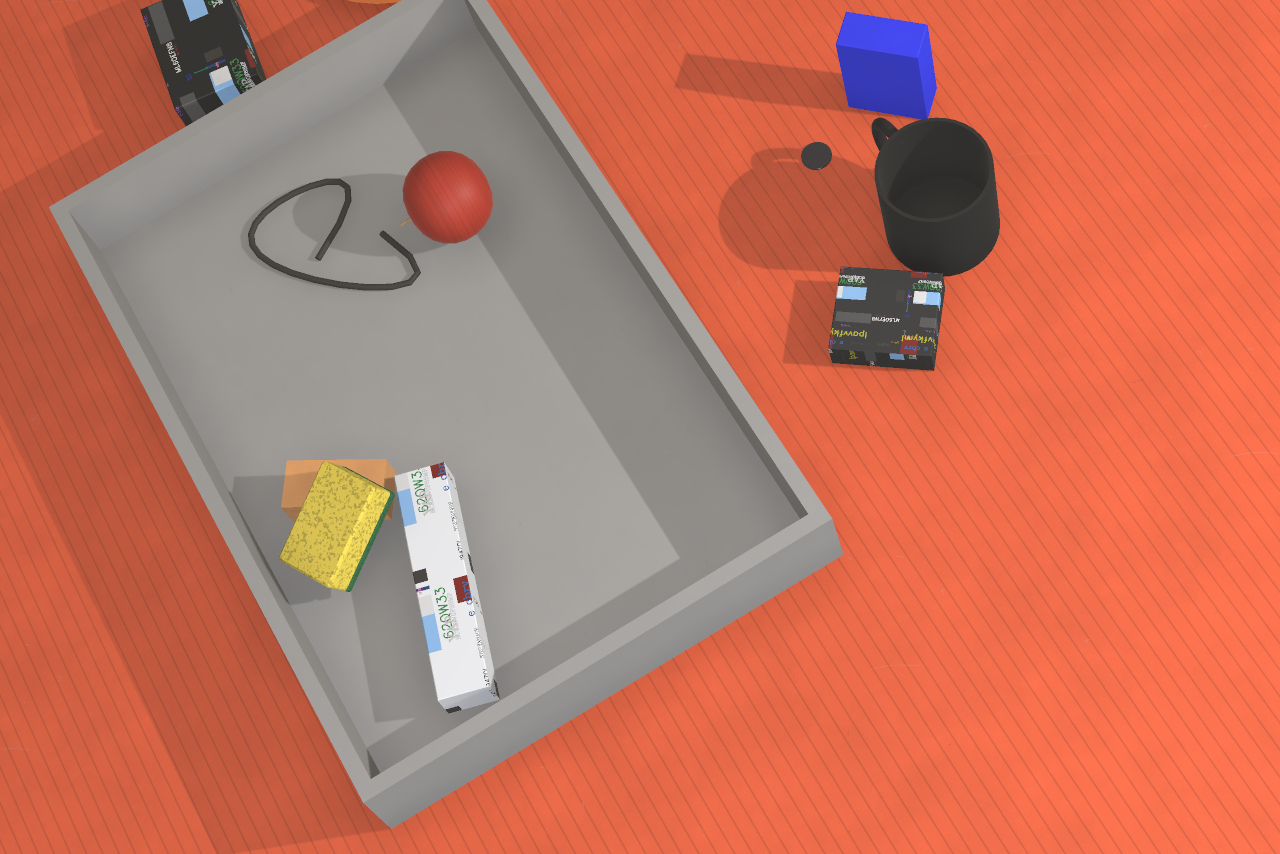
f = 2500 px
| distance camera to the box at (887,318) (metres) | 1.95 |
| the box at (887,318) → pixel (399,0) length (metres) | 0.54 |
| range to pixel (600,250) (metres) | 2.05 |
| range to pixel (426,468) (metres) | 1.96 |
